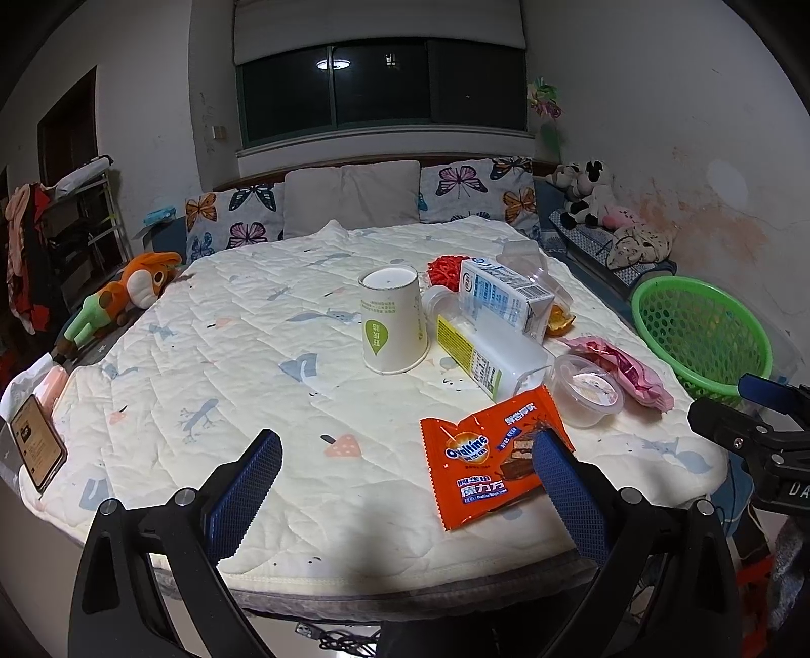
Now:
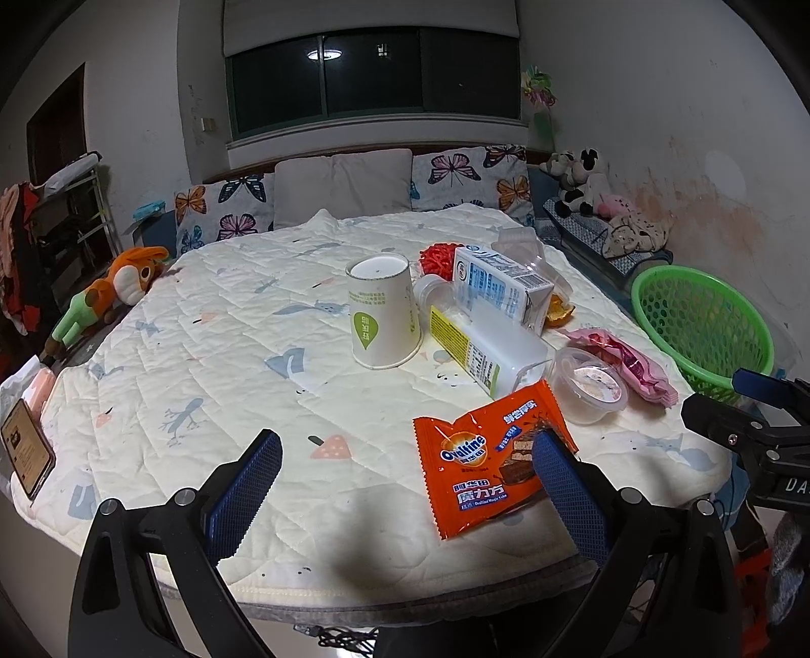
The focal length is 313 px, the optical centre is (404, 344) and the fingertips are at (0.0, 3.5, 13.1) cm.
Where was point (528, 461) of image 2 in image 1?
[528, 460]
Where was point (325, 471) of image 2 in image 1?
[337, 468]
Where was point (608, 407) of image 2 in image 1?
[604, 410]
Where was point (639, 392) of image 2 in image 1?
[635, 396]
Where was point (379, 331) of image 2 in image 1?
[389, 338]
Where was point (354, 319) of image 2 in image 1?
[365, 327]
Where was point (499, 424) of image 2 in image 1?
[501, 425]
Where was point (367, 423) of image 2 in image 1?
[377, 425]
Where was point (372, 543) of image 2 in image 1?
[381, 534]
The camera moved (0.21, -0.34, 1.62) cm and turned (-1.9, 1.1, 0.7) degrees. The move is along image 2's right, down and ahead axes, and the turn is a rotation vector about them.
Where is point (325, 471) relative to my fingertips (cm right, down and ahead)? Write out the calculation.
Match in image 1: (337, 468)
Lens distortion: small
Corrected for the turn = (337, 468) rotated by (1.9, -1.1, -0.7) degrees = (333, 457)
Shift in y = 457 - 471 = -14 px
Pixels from centre = 457 - 344 = 113 px
Depth = (focal length × move down - pixels from centre × move ahead) / shift = (313 × (-0.34) - 113 × 1.62) / (-14) = (-106.42 - 183.06) / (-14) = -289.48 / (-14) = 20.7 cm
Right of the camera ≈ -5.6 cm
Down from the camera ≈ 9.1 cm
Offset = (right, down, depth) - fingertips = (-5.6, 9.1, 20.7) - (0.0, 3.5, 13.1) = (-5.6, 5.6, 7.6) cm
Between the fingers? no
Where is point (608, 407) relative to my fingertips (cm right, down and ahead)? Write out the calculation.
Match in image 1: (604, 410)
Lens distortion: significant, but it mostly cancels in the depth
Corrected for the turn = (604, 410) rotated by (1.9, -1.1, -0.7) degrees = (595, 396)
Shift in x = 595 - 608 = -13 px
Pixels from centre = 595 - 404 = 191 px
Depth = (focal length × move right - pixels from centre × move ahead) / shift = (313 × 0.21 - 191 × 1.62) / (-13) = (65.73 - 309.42) / (-13) = -243.69 / (-13) = 18.7 cm
Right of the camera ≈ 14.7 cm
Down from the camera ≈ 4.5 cm
Offset = (right, down, depth) - fingertips = (14.7, 4.5, 18.7) - (0.0, 3.5, 13.1) = (14.7, 1.0, 5.6) cm
Between the fingers? no
